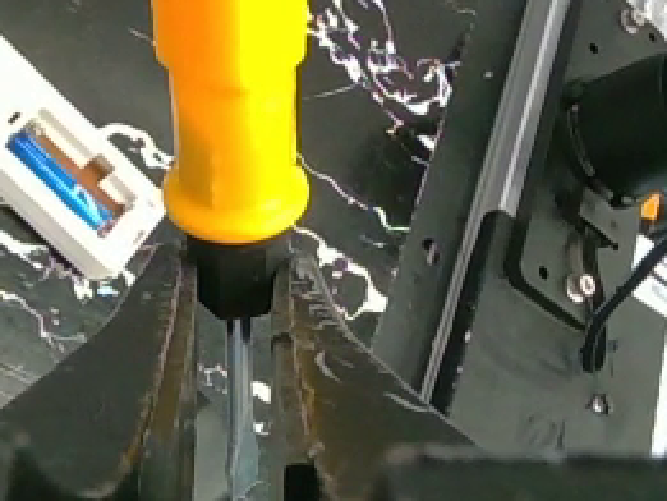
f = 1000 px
Does the gap between the lens and the spot at (540, 77) exceed 20 centimetres? Reply YES or NO.
Answer: YES
How far off is the spot at (471, 31) from whoever took this picture in cm?
Answer: 49.5 centimetres
The spot at (192, 139) or the spot at (632, 98), which one's closer?
Answer: The spot at (192, 139)
